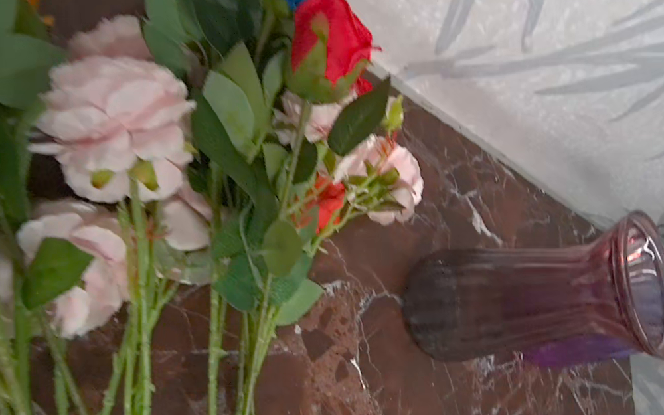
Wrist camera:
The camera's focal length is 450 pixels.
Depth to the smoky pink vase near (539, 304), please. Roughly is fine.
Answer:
About 0.33 meters from the camera.
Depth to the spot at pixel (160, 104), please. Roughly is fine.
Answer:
About 0.23 meters from the camera.
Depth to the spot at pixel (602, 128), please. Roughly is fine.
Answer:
About 0.55 meters from the camera.
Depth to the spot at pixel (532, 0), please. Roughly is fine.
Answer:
About 0.41 meters from the camera.
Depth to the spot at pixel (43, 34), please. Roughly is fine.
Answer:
About 0.26 meters from the camera.
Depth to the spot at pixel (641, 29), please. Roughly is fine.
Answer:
About 0.41 meters from the camera.
